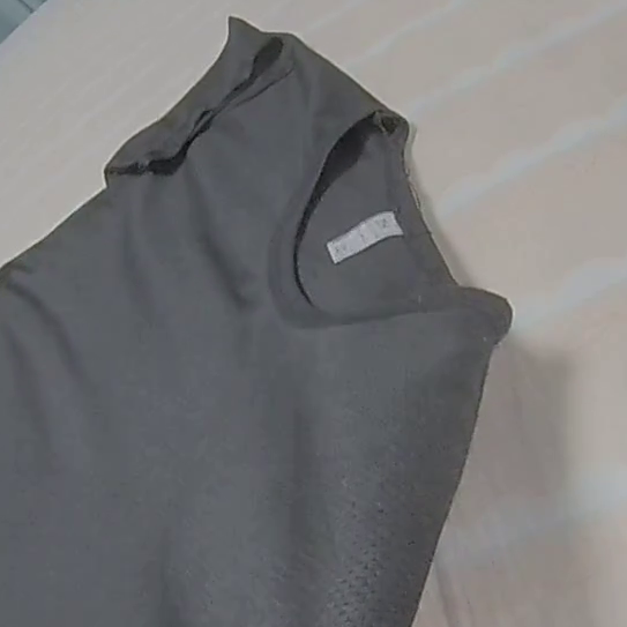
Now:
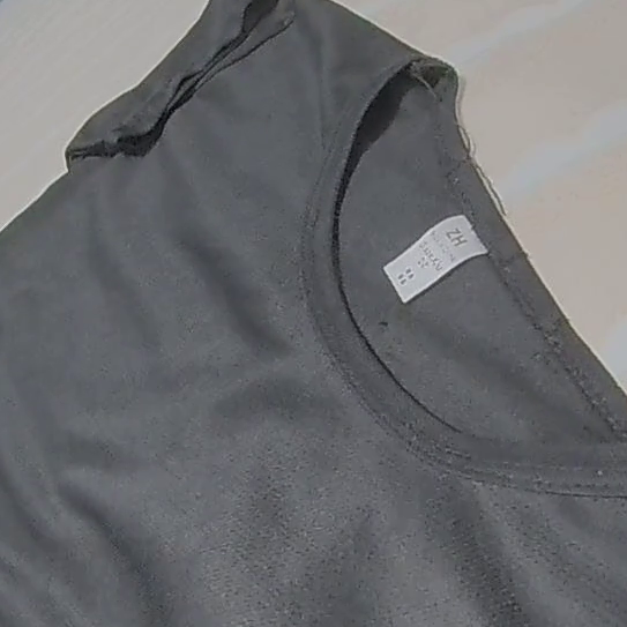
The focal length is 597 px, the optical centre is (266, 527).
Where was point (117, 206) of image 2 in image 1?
[147, 217]
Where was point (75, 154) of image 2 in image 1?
[113, 172]
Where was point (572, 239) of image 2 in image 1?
[475, 247]
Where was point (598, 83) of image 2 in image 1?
[509, 130]
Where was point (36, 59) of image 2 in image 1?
[68, 77]
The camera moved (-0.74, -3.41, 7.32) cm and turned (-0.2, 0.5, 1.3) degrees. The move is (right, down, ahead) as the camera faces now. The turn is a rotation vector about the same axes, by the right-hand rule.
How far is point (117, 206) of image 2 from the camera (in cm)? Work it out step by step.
In image 1: (147, 217)
Lens distortion: too large to triangulate
Depth ≈ 29.2 cm
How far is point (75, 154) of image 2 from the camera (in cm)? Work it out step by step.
In image 1: (113, 172)
Lens distortion: too large to triangulate
Depth ≈ 32.5 cm
